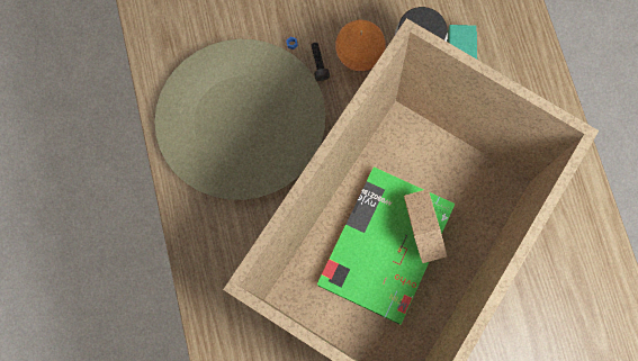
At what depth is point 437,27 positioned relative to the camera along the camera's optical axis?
2.741 feet

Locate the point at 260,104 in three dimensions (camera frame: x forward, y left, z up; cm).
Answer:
(96.8, 8.7, 11.5)

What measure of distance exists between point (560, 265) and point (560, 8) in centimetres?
132.1

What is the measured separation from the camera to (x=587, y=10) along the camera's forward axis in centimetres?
195.5

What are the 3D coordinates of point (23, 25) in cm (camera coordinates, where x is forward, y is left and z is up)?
(201.0, 89.4, 46.9)

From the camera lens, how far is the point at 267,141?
0.953 meters

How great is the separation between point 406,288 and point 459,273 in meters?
0.086

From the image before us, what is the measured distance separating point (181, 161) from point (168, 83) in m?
0.121

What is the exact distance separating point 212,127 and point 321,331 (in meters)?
0.341

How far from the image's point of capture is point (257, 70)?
97.9 cm

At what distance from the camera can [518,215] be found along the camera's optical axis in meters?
0.835

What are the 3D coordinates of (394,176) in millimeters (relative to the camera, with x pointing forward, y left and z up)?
(933, -112, 7)

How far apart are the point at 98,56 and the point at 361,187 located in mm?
1326

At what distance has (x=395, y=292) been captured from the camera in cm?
86.5

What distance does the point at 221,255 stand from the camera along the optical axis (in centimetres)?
91.6

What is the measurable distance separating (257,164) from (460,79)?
32.9 cm

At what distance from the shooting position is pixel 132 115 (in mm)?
1923

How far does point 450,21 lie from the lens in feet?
3.267
